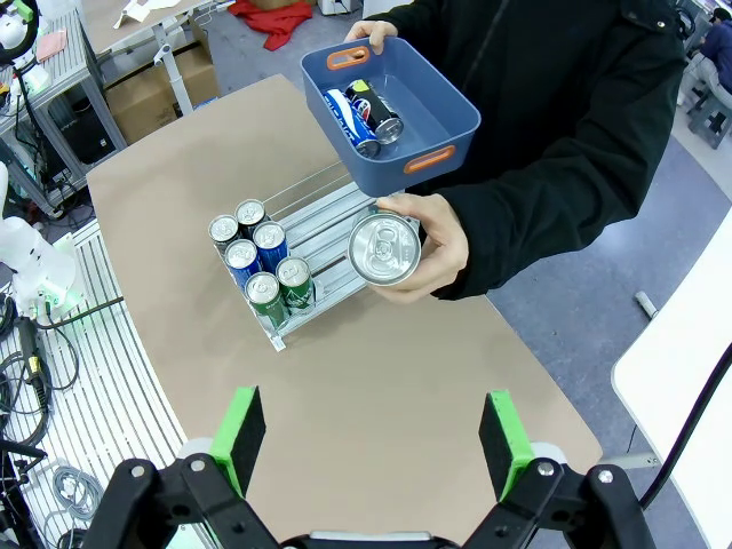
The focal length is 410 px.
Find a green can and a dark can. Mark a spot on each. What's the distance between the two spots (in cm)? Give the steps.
Green can: pixel (263, 292), depth ≈ 59.7 cm
Dark can: pixel (384, 122), depth ≈ 57.2 cm
Offset across the image ≈ 30.7 cm
Depth offset = 59.7 − 57.2 = 2.5 cm
Straight-line distance = √(offset across the image² + depth offset²) = √(30.7² + 2.5²) = 30.8 cm
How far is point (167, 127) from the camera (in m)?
0.924
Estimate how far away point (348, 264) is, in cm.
77.4
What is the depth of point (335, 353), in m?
0.705
